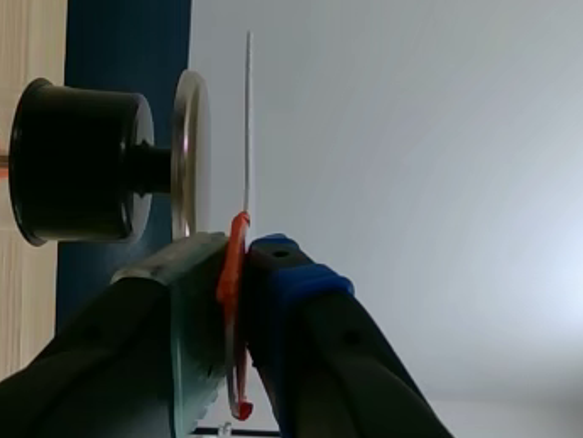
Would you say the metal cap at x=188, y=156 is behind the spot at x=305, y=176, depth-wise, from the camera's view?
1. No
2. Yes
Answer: 1
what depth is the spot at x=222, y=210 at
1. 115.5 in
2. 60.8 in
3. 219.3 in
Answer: 2
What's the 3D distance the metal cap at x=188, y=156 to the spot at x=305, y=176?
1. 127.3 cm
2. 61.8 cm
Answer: 1
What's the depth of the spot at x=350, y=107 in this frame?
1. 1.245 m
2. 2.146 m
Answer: 1
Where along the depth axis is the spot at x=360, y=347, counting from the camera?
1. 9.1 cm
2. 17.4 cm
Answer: 1
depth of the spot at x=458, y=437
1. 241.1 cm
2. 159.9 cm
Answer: 1
